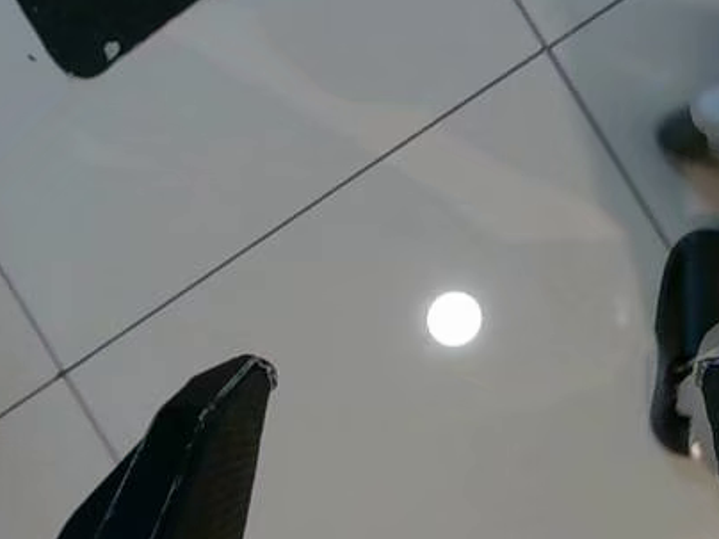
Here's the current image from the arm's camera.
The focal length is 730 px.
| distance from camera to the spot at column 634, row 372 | 61.3 cm |
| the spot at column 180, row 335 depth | 73.6 cm |
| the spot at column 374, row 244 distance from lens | 66.8 cm |
